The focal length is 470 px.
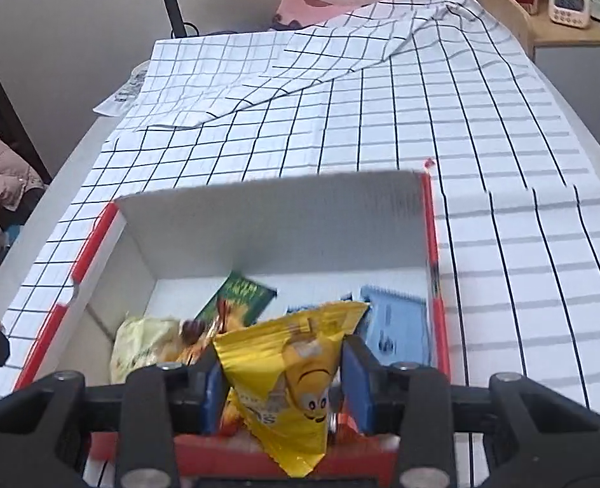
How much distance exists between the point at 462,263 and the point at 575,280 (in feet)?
0.357

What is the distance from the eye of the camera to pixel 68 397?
0.079 m

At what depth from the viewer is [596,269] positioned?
374mm

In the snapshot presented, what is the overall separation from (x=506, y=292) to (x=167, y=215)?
1.011 ft

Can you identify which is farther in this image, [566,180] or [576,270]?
[566,180]

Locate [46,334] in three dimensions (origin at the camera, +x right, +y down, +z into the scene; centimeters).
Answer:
(-18.6, 6.7, 30.8)

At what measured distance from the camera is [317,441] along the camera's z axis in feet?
0.453

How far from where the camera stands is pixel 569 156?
1.602ft

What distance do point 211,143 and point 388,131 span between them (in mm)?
248

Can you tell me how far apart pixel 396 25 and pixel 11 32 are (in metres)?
0.979

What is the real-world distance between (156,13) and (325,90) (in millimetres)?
554

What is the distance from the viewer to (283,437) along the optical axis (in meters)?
0.139

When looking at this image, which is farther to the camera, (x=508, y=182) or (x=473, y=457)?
(x=508, y=182)

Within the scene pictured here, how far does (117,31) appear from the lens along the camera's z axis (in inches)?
39.67

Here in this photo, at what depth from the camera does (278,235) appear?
0.416 metres

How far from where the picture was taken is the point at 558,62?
678mm

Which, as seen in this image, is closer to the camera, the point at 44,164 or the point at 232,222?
the point at 232,222

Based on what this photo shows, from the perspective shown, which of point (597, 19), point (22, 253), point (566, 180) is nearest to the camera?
point (566, 180)

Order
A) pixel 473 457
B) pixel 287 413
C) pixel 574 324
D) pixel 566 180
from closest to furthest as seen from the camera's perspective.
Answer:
1. pixel 287 413
2. pixel 473 457
3. pixel 574 324
4. pixel 566 180

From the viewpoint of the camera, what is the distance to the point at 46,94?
1.129 m

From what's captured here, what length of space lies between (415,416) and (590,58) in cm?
84.3

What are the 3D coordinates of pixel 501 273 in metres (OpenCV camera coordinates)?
(0.182, 0.027, 0.399)

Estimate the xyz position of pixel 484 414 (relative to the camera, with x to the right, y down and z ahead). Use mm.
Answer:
(37, 34, 86)
